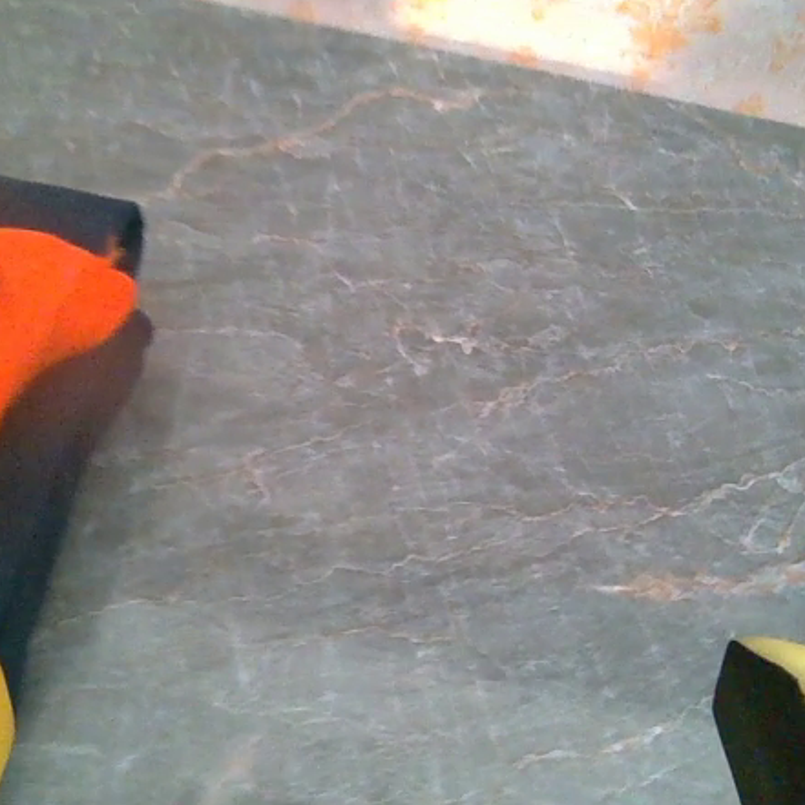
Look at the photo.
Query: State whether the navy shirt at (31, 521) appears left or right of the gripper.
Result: left
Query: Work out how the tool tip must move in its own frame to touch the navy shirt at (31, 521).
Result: Left: 9.4 centimeters, then down: 4.5 centimeters, then forward: 10.0 centimeters.
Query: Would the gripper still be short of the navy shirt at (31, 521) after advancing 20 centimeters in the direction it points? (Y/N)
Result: N.
